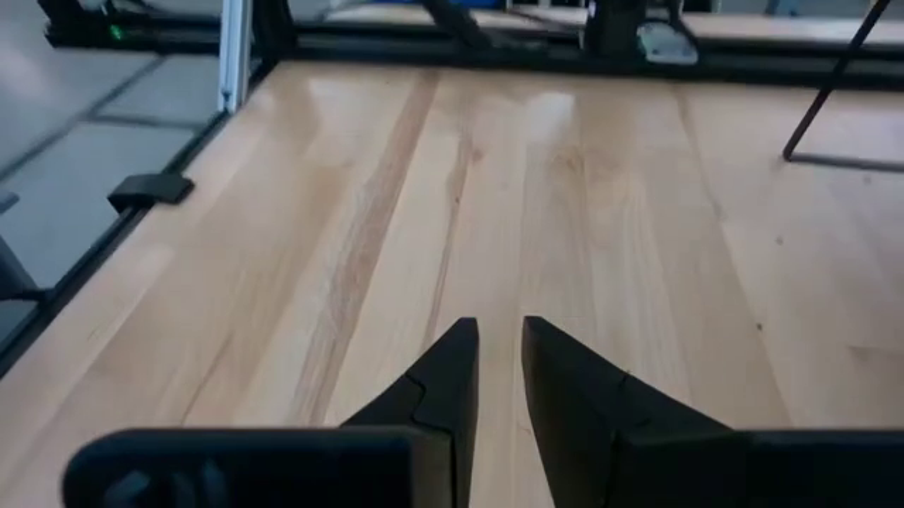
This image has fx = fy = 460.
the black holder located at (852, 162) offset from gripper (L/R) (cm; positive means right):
31.2
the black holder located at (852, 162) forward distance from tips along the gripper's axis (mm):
272
